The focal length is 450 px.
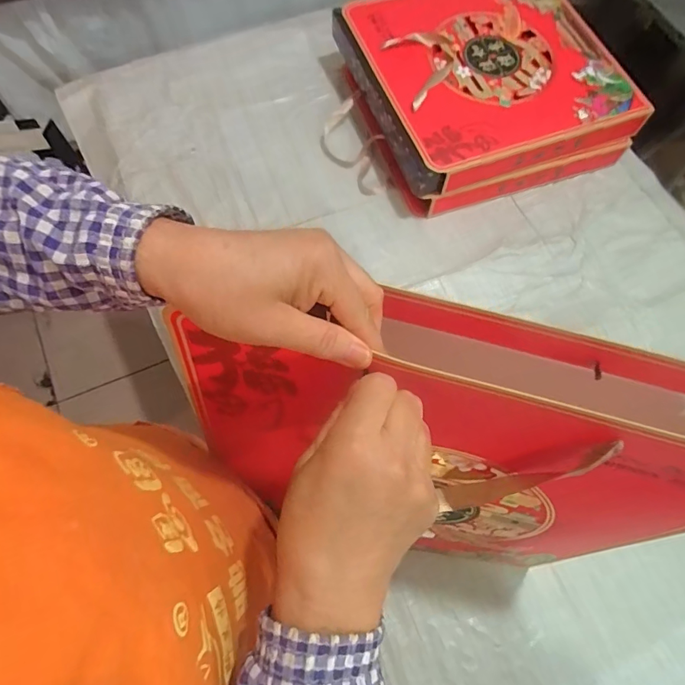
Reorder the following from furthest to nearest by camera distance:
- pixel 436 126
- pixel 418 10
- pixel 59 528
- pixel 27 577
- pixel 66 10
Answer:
pixel 66 10, pixel 418 10, pixel 436 126, pixel 59 528, pixel 27 577

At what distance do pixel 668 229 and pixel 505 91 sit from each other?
41.0 cm

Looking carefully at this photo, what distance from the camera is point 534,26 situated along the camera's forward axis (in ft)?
2.827

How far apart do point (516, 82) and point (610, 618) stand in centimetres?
89.6

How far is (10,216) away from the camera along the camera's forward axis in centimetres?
23.9

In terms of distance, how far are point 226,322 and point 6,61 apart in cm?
145.6

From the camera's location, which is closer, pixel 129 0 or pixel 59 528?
pixel 59 528

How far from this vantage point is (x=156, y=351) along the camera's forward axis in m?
1.339

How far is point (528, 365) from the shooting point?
1.056 feet

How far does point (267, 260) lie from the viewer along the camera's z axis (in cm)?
22.3

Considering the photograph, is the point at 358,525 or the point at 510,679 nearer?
the point at 358,525

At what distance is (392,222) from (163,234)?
25.82 inches

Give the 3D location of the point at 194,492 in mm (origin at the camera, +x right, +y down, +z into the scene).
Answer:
(-105, 108, 324)

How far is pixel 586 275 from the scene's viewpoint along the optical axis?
30.89 inches

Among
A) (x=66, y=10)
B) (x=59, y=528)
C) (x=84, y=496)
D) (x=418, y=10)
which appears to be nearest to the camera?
(x=59, y=528)

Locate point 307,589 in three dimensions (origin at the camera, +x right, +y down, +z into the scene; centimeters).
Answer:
(-1.7, 12.4, 22.2)

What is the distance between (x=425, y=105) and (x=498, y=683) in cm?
89.6

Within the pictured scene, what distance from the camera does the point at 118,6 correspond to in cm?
119.3

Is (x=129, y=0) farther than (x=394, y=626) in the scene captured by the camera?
Yes

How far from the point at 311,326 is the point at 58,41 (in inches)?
56.14

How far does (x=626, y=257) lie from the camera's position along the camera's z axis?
804mm

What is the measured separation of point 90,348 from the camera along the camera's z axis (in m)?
1.316

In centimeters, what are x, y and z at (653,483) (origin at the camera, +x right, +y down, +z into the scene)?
(22.2, 10.0, 30.4)
